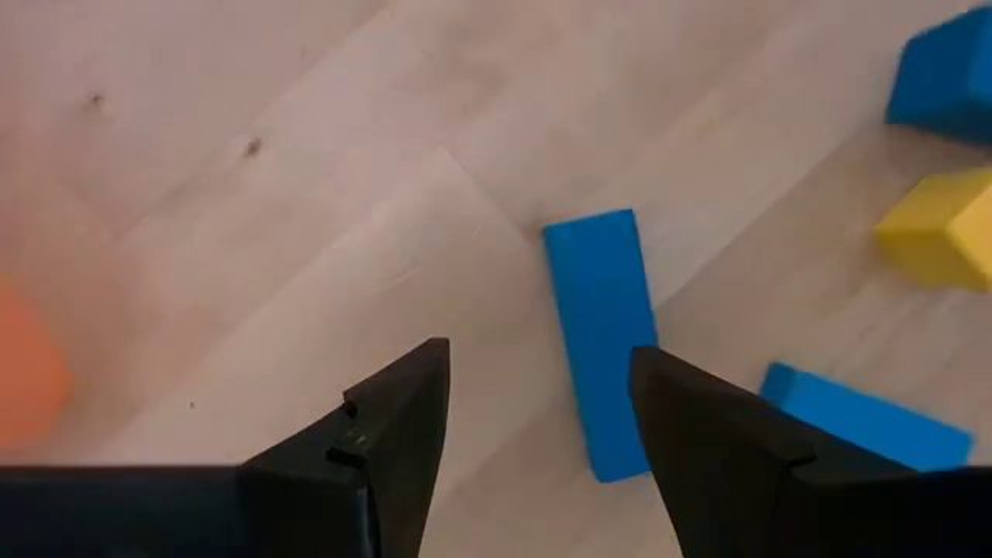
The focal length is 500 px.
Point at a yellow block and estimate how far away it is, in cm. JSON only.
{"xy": [935, 230], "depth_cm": 16.0}
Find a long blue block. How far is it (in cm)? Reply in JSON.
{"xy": [941, 92], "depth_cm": 16.1}
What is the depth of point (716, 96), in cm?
17.3
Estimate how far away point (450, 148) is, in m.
0.168
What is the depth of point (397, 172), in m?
0.167
